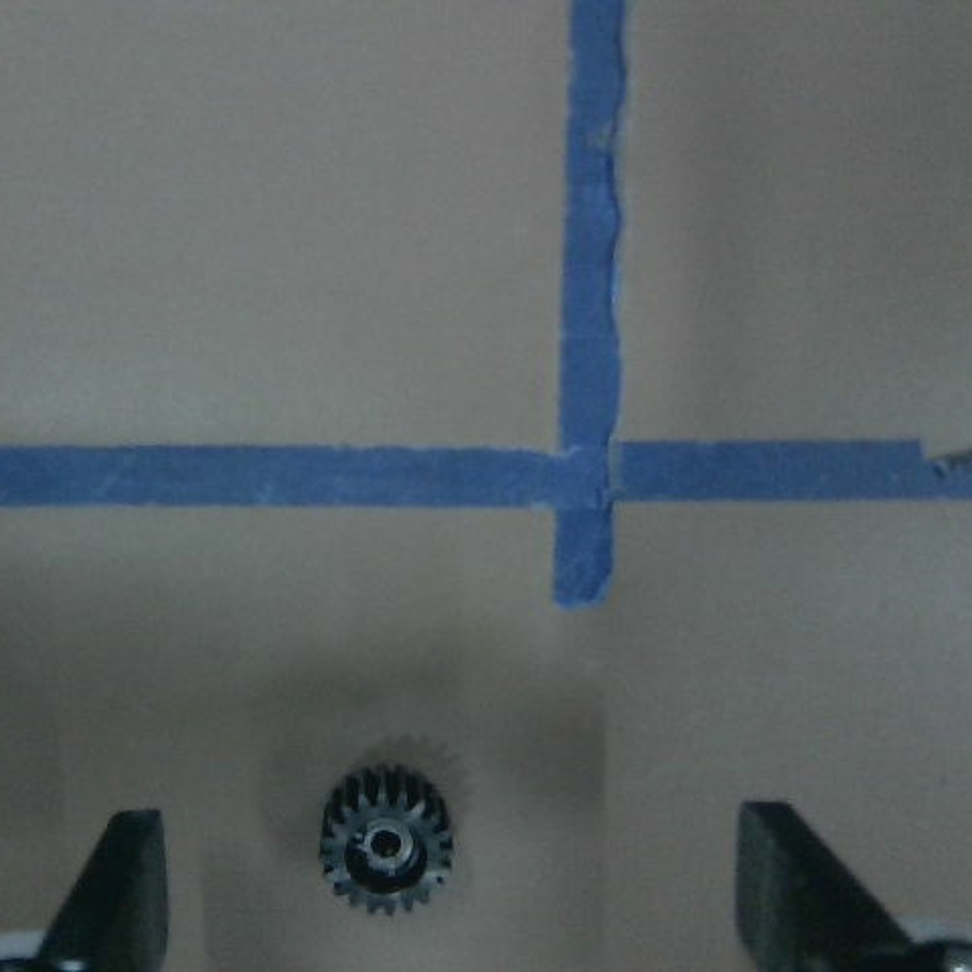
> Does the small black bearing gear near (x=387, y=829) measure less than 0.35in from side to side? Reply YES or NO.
NO.
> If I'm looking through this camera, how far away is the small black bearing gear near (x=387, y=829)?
Depth: 0.156m.
